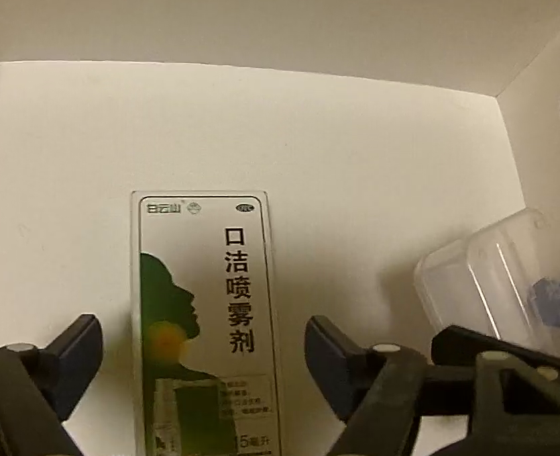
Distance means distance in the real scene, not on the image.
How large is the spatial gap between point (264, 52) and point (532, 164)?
17.5 centimetres

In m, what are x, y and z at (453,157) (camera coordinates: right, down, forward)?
(0.103, -0.040, 0.283)

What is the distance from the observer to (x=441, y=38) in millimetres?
249

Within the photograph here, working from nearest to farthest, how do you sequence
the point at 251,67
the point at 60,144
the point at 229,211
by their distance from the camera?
the point at 229,211
the point at 60,144
the point at 251,67

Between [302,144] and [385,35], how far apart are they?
0.073 meters

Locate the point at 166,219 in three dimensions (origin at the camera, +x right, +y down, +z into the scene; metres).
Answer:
(-0.045, -0.003, 0.194)

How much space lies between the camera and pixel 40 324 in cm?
19.5

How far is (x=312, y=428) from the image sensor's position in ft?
0.682

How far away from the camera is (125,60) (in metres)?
0.246

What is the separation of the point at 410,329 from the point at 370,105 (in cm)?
12.6

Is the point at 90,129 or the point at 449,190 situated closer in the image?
the point at 90,129

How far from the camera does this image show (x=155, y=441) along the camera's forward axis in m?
0.165

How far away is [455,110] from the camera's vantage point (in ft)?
0.968

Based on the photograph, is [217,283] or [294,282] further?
[294,282]

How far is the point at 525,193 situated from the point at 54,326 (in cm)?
27.3

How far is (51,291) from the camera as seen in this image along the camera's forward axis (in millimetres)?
201

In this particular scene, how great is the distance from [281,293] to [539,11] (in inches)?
7.87

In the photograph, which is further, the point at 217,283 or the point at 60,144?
the point at 60,144

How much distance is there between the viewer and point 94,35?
8.85 inches

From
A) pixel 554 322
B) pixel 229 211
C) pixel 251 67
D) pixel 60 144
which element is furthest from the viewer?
pixel 251 67

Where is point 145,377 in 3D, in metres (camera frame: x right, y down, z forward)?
(-0.048, 0.055, 0.172)

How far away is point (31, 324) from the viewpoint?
19.4 cm

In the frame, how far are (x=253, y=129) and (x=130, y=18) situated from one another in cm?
8.4
